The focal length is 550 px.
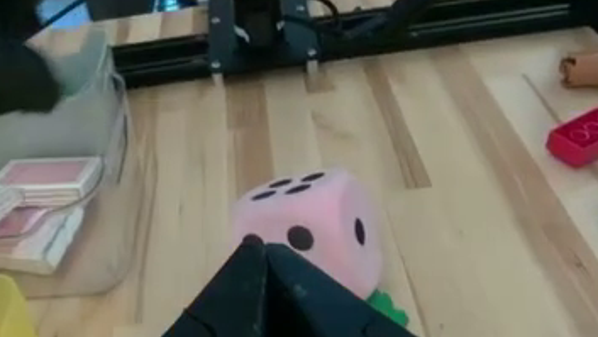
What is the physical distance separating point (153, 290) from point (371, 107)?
28.8 cm

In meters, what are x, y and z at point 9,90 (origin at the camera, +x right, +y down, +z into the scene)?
(-0.144, -0.039, 0.256)

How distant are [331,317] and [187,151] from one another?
48.1cm

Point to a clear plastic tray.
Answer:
(97, 209)

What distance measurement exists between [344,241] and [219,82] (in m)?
0.341

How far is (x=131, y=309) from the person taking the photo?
0.405 m

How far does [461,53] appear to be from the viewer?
2.071 ft

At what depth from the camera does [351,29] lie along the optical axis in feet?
2.098

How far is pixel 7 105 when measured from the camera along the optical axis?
26.1 cm

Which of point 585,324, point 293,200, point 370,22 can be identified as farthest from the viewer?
point 370,22

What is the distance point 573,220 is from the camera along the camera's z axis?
45.1cm

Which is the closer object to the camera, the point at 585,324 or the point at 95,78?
the point at 585,324

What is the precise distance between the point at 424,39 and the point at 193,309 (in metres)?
0.609

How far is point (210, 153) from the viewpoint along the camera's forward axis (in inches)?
21.05

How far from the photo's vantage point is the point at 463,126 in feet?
1.776

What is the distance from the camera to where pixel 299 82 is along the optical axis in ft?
2.012

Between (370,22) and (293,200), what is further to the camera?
(370,22)

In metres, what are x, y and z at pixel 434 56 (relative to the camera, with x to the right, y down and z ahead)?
(0.146, -0.123, 0.633)
